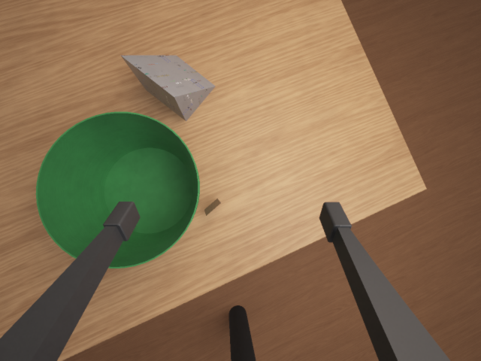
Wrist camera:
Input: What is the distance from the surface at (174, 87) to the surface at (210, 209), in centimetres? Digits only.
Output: 25.5
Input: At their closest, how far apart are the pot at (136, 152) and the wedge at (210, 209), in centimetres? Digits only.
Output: 3.0
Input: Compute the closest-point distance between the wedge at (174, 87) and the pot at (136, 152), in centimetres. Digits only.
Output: 5.4
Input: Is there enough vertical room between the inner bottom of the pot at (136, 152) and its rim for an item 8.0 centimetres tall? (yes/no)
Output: Yes
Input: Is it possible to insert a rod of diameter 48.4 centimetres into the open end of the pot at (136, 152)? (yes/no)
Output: No
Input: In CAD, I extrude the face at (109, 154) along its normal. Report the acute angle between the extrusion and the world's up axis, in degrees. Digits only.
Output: 74
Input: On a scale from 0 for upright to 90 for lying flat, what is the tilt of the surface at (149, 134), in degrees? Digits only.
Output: 13
